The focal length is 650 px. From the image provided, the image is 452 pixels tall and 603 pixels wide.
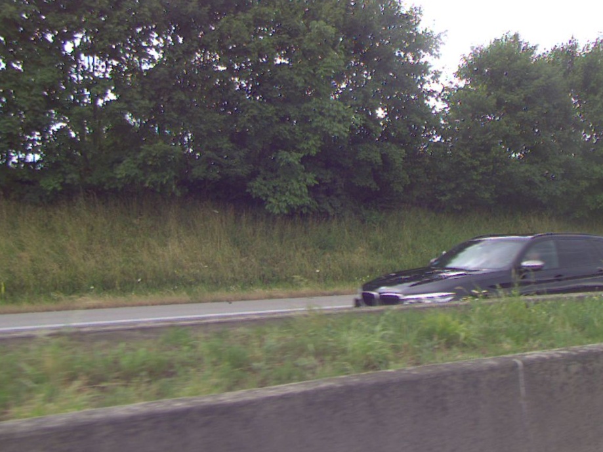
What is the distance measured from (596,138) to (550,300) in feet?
101

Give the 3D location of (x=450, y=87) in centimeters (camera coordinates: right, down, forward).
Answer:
(699, -627, 3044)

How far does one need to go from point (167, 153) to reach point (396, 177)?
993cm

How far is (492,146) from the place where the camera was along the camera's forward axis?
94.4 ft

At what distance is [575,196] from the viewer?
35716 mm

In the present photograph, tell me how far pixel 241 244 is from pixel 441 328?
1872 centimetres

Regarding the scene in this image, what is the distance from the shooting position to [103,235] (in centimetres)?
2010

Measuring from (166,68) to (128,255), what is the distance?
6.00m

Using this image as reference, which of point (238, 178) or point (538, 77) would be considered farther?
point (538, 77)

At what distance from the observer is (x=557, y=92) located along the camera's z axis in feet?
105

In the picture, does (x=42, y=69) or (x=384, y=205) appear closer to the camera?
(x=42, y=69)

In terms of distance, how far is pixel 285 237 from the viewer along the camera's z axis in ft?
77.9

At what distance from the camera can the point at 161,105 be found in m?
22.7

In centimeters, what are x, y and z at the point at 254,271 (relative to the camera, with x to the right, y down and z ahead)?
(-154, 143, 2088)

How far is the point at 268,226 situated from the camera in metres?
24.0

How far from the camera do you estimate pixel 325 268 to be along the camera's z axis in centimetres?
2240

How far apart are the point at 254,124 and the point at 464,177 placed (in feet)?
34.3

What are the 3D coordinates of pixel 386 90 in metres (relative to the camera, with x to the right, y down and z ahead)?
(3.41, -5.26, 26.14)

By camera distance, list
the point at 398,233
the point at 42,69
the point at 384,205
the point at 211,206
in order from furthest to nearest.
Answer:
1. the point at 384,205
2. the point at 398,233
3. the point at 211,206
4. the point at 42,69

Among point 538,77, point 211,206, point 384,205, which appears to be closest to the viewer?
point 211,206

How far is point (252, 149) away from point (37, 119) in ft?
29.7

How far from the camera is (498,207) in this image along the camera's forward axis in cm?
3282

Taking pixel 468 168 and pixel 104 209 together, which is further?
pixel 468 168
